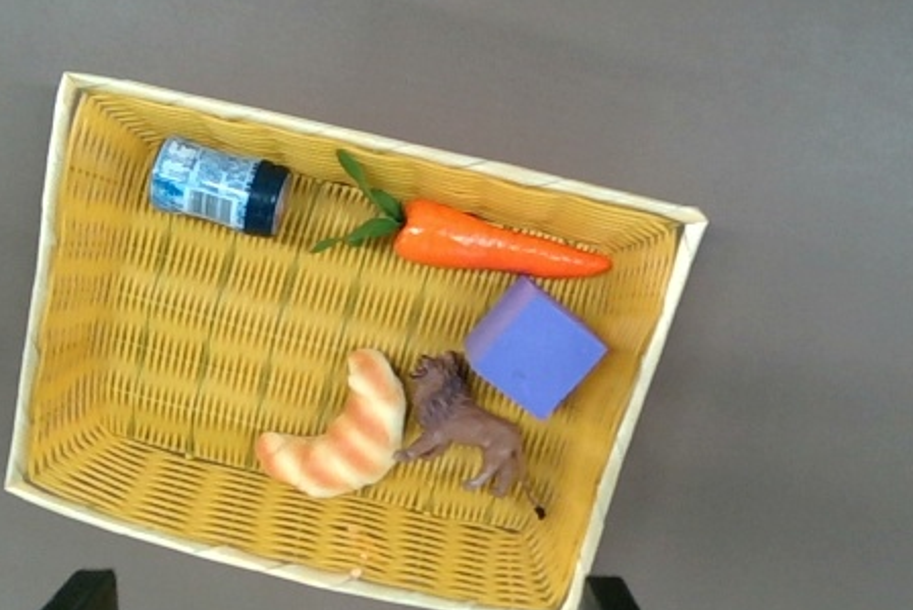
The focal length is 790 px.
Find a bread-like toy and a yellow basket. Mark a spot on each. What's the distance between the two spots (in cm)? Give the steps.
Bread-like toy: pixel (345, 460), depth ≈ 53.2 cm
Yellow basket: pixel (186, 337), depth ≈ 55.3 cm
Gap across the image ≈ 14.0 cm
Depth gap = 55.3 − 53.2 = 2.1 cm
Total distance = √(gap across the image² + depth gap²) = √(14.0² + 2.1²) = 14.2 cm
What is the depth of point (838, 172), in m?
0.517
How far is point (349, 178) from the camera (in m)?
0.512
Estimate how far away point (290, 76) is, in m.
0.518
